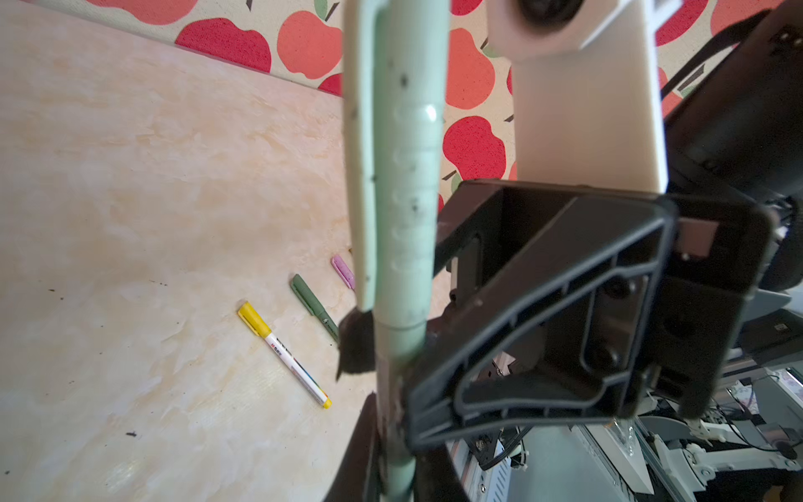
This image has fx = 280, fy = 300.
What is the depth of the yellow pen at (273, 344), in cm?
29.5
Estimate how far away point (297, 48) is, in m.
0.63
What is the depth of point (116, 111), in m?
0.33
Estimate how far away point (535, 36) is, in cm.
8.8
